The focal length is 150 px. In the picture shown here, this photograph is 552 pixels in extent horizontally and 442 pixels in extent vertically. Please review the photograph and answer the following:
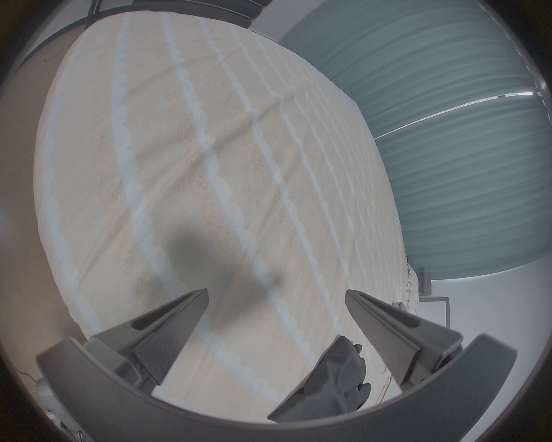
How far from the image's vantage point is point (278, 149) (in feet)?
0.634

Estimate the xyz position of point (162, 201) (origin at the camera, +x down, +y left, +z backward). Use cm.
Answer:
(-1.6, 9.0, -10.0)

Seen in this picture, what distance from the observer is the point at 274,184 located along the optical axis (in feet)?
0.587

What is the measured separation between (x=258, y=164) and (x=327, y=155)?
18.3 cm

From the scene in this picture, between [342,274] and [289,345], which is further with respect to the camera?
[342,274]

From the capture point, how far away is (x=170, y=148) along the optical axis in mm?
107

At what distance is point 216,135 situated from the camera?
13.8 cm

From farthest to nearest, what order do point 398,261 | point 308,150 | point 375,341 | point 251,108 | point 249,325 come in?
point 398,261
point 308,150
point 251,108
point 249,325
point 375,341

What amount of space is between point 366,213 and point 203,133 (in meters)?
0.423

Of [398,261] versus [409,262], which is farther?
[409,262]

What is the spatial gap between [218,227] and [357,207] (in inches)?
13.16

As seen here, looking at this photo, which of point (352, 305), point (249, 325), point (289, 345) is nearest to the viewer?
point (352, 305)

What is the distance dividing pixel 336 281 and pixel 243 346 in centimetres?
17.9

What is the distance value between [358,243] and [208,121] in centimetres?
35.5

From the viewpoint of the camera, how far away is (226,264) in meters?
0.127

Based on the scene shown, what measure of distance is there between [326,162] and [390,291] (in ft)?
2.087

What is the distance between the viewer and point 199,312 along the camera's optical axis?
76mm

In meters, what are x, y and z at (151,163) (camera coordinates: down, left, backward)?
(-0.048, 0.102, -0.096)

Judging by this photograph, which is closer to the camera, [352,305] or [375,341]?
[375,341]

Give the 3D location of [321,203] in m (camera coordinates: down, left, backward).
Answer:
(-0.030, -0.075, -0.237)

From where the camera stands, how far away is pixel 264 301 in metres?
0.144

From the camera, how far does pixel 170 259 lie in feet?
0.324

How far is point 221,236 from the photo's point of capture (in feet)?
0.422
